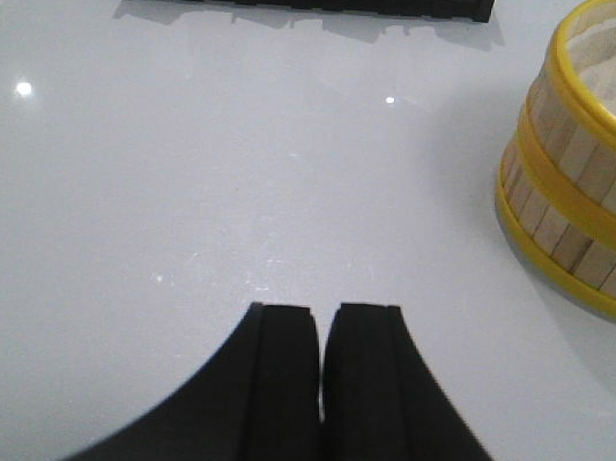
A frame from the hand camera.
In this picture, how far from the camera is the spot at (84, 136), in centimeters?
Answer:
47.1
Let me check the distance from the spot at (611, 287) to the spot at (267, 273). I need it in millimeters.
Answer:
222
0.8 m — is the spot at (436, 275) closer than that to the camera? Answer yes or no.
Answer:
yes
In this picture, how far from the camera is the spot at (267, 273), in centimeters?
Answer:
38.6
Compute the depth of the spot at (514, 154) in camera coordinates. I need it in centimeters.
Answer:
41.0
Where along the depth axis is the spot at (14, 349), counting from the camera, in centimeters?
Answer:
34.5
